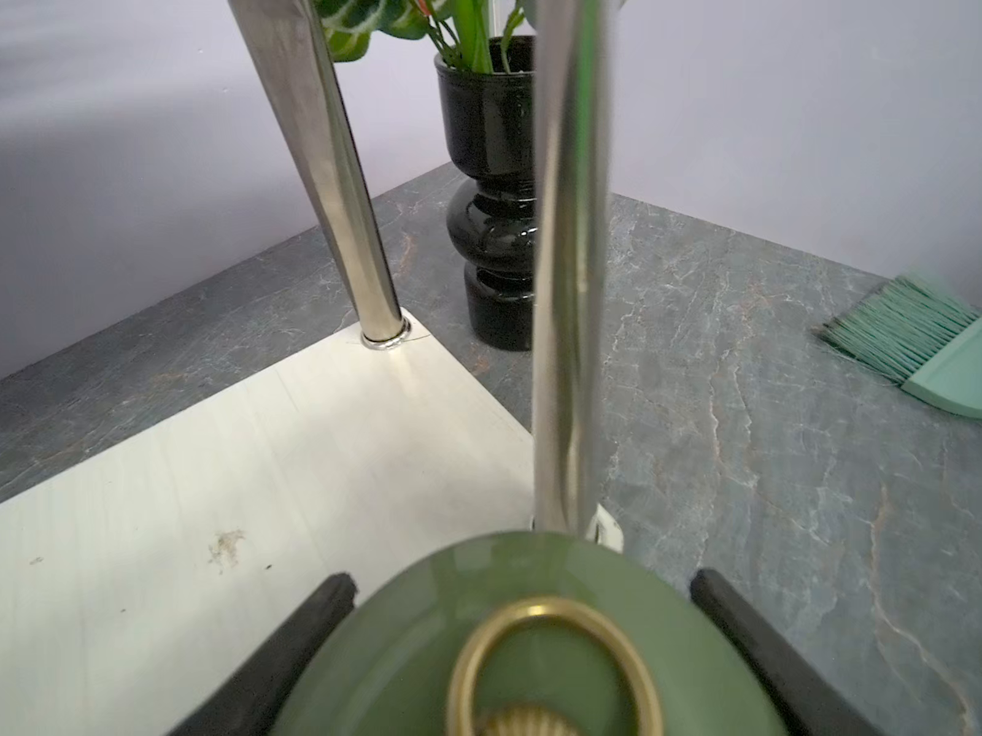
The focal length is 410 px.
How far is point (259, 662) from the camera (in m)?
0.064
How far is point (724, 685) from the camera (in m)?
0.062
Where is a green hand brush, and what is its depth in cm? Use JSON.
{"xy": [955, 356], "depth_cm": 30.2}
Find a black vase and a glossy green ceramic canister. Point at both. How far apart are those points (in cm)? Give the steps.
Black vase: pixel (484, 100), depth: about 22.2 cm
Glossy green ceramic canister: pixel (386, 673), depth: about 6.3 cm
Difference across the image: about 17.6 cm
Depth difference = 22.2 - 6.3 = 15.9 cm
Distance = sqrt(difference across the image^2 + depth difference^2) = sqrt(17.6^2 + 15.9^2) = 23.7 cm
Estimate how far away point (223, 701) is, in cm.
5.5
